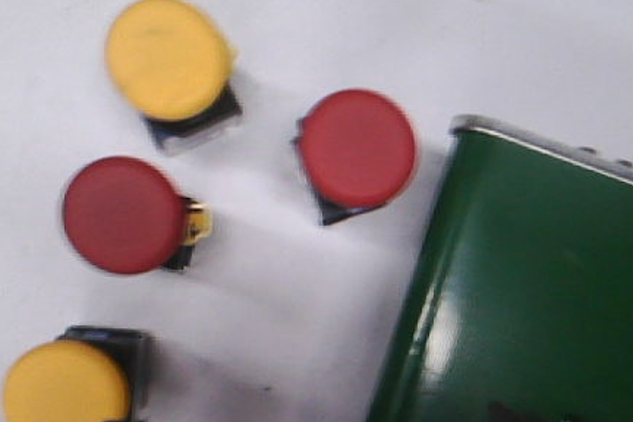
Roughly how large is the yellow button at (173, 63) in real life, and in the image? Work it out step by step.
True span ≈ 3.8 cm
Endpoints: (123, 13), (213, 103)
Span in the image = √((213 - 123)² + (103 - 13)²) = 127 px
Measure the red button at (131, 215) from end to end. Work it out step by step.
True span ≈ 3.7 cm
Endpoints: (63, 215), (185, 215)
Span in the image = 185 - 63 = 122 px
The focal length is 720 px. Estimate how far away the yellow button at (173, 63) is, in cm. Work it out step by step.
Distance from the camera = focal length × true span / span in the image = 720 × 3.8 / 127 = 21.5 cm
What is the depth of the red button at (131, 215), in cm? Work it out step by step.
Distance from the camera = focal length × true span / span in the image = 720 × 3.7 / 122 = 21.8 cm
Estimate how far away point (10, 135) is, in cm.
29.4
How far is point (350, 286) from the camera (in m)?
0.304
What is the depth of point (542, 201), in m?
0.238
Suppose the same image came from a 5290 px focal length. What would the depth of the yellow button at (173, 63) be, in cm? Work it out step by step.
Distance from the camera = focal length × true span / span in the image = 5290 × 3.8 / 127 = 158.3 cm
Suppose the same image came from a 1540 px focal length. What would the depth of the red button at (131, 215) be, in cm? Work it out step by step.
Distance from the camera = focal length × true span / span in the image = 1540 × 3.7 / 122 = 46.7 cm
